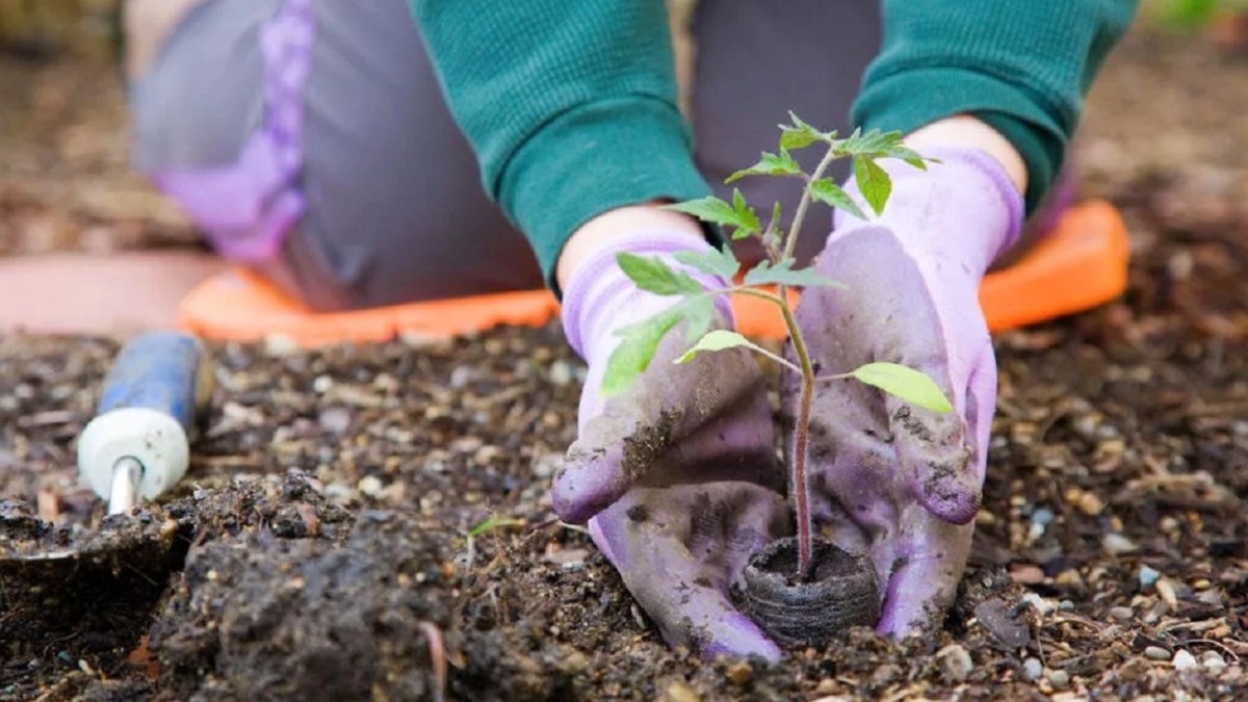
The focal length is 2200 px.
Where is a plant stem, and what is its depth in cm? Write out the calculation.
Pixel: (807, 381)
Edges: (800, 579), (830, 145)
Size in pixels = sqrt((830 - 800)^2 + (579 - 145)^2) = 435 px
Actual size ≈ 12.8 cm
Distance = focal length * actual size / size in pixels = 2200 * 12.8 / 435 = 64.7 cm
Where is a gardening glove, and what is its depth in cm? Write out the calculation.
Pixel: (929, 333)
Edges: (884, 632), (929, 153)
Size in pixels = sqrt((929 - 884)^2 + (632 - 153)^2) = 481 px
Actual size ≈ 15.4 cm
Distance = focal length * actual size / size in pixels = 2200 * 15.4 / 481 = 70.4 cm
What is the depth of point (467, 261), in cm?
104.8
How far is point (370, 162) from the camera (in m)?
1.048
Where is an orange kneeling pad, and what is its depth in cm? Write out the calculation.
Pixel: (1003, 299)
Edges: (186, 321), (1122, 268)
Size in pixels = sqrt((1122 - 186)^2 + (321 - 268)^2) = 937 px
Actual size ≈ 44.3 cm
Distance = focal length * actual size / size in pixels = 2200 * 44.3 / 937 = 104.0 cm
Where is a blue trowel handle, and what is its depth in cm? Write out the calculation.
Pixel: (145, 418)
Edges: (108, 511), (182, 334)
Size in pixels = sqrt((182 - 108)^2 + (511 - 334)^2) = 192 px
Actual size ≈ 6.8 cm
Distance = focal length * actual size / size in pixels = 2200 * 6.8 / 192 = 77.9 cm
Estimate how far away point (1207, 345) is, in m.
1.019
